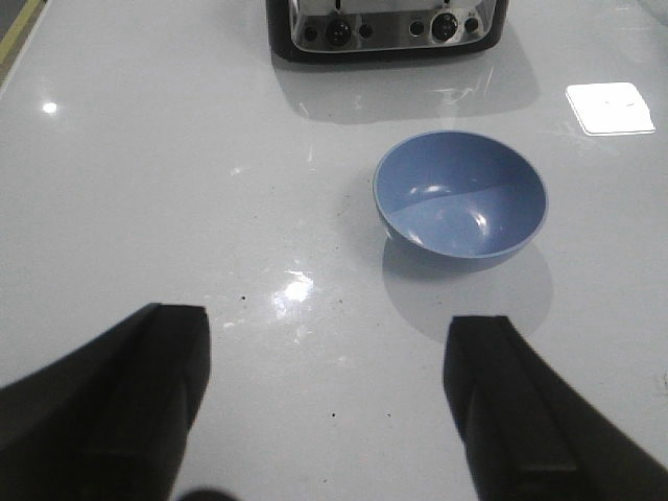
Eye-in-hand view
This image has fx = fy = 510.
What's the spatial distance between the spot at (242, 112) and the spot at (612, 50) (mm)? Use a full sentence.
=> The direct distance between the spot at (242, 112) and the spot at (612, 50) works out to 433 millimetres.
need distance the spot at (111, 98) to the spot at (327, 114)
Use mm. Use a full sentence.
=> Measured in 3D, the distance from the spot at (111, 98) to the spot at (327, 114) is 240 millimetres.
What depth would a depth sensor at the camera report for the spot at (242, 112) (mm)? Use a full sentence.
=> The image puts the spot at (242, 112) at a depth of 549 millimetres.
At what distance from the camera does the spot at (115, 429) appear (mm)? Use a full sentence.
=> The depth of the spot at (115, 429) is 78 millimetres.
